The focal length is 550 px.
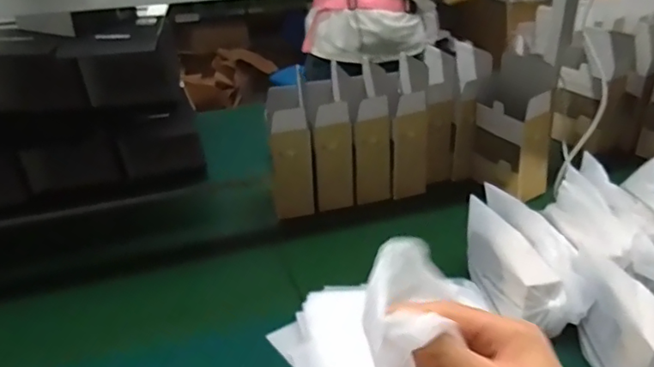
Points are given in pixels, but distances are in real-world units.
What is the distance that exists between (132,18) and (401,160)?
21.15 inches

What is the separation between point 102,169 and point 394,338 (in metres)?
0.883

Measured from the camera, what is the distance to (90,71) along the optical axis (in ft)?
3.036

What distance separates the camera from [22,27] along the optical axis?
36.71 inches

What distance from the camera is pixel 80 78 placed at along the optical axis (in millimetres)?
929

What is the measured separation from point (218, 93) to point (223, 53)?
10.57 inches

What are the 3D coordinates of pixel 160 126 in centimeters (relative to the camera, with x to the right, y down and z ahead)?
(-29.6, -10.1, 96.8)

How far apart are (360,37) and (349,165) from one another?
1.907 ft

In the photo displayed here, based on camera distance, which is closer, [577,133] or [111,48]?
[111,48]

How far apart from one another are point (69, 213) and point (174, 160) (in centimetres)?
20.1

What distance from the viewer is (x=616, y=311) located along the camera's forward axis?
1.887 feet

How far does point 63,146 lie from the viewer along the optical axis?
0.939m

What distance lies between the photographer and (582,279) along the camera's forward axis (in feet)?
2.031

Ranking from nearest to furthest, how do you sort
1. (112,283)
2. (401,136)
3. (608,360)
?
1. (608,360)
2. (112,283)
3. (401,136)

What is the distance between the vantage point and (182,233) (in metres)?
0.936

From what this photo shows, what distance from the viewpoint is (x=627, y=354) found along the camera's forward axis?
55.3 cm

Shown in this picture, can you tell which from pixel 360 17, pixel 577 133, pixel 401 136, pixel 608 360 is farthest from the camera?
pixel 360 17

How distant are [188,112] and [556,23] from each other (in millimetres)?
790

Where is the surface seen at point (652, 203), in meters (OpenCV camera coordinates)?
(0.427, 0.026, 0.717)

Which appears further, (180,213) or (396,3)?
(396,3)

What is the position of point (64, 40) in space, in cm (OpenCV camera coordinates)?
(-41.6, -22.7, 86.7)

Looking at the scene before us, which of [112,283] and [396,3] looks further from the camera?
[396,3]

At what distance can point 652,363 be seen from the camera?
0.522 m
